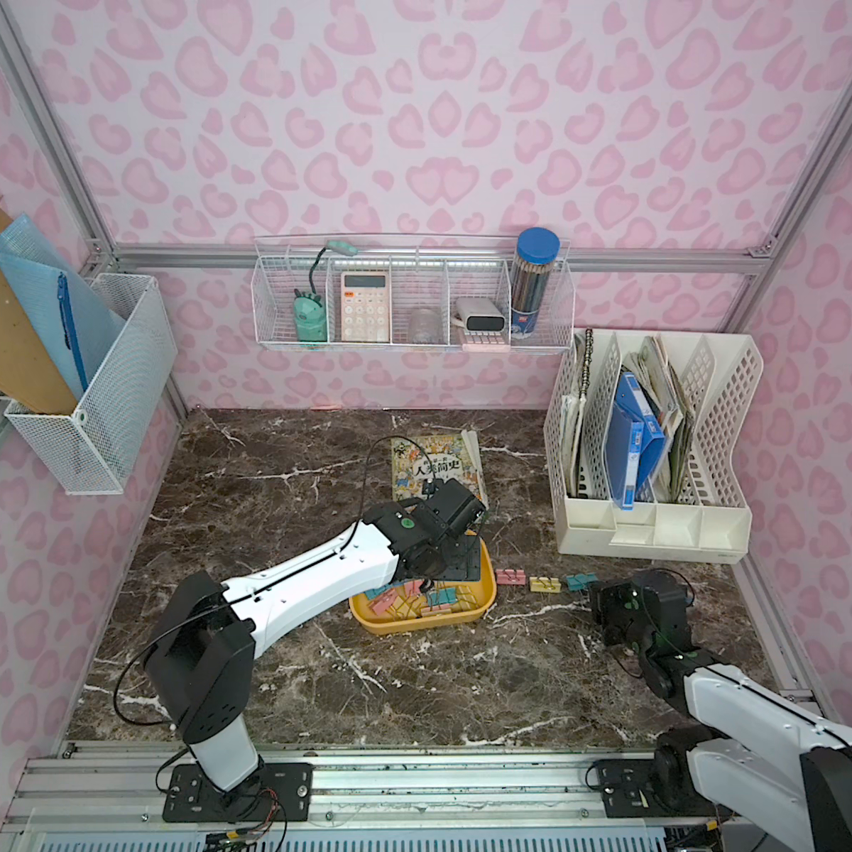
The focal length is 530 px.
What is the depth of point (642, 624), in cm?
71.0
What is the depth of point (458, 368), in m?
1.189
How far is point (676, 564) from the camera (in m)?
0.972
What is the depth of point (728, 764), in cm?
59.2
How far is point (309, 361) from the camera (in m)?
1.170
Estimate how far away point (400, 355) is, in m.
1.164
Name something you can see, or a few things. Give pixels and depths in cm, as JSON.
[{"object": "blue file folder", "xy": [634, 444], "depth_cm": 88.3}, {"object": "white plastic file organizer", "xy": [643, 429], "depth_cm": 87.2}, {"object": "papers in file organizer", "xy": [650, 368], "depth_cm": 96.8}]
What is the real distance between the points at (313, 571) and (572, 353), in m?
0.640
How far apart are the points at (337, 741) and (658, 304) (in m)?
0.994
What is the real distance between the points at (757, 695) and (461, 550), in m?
0.368
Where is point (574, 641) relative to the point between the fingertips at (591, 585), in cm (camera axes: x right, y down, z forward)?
-3.6, 8.8, -2.1
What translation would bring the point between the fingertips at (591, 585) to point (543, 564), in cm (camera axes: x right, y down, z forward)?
-6.3, -2.1, 7.5
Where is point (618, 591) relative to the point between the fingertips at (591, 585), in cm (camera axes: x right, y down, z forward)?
0.3, -1.7, -10.5
